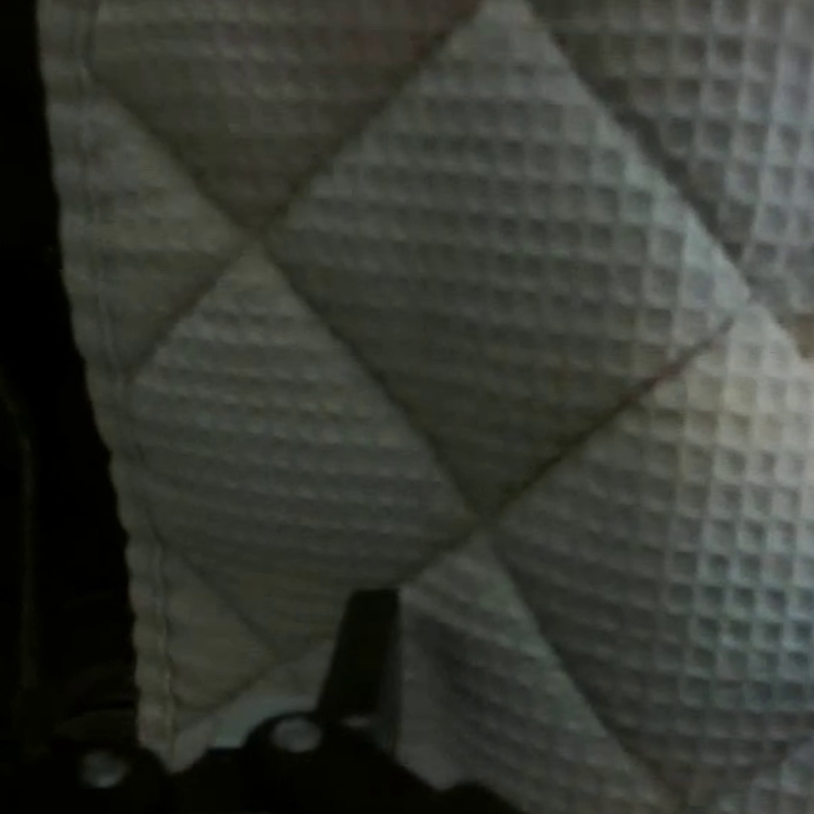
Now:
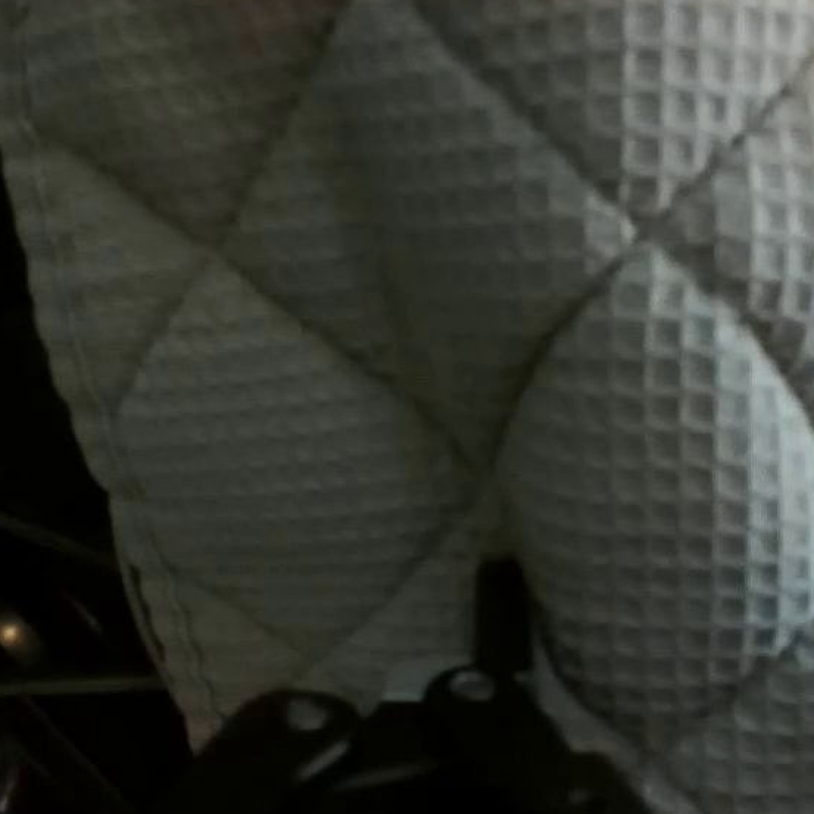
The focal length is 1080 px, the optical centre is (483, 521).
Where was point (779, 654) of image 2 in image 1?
moved
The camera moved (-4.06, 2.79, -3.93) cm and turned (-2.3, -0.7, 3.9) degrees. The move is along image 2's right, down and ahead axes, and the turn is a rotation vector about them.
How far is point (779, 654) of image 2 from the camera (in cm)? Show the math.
Same point in image 1: it moved, so can't triangulate
Depth ≈ 13.8 cm
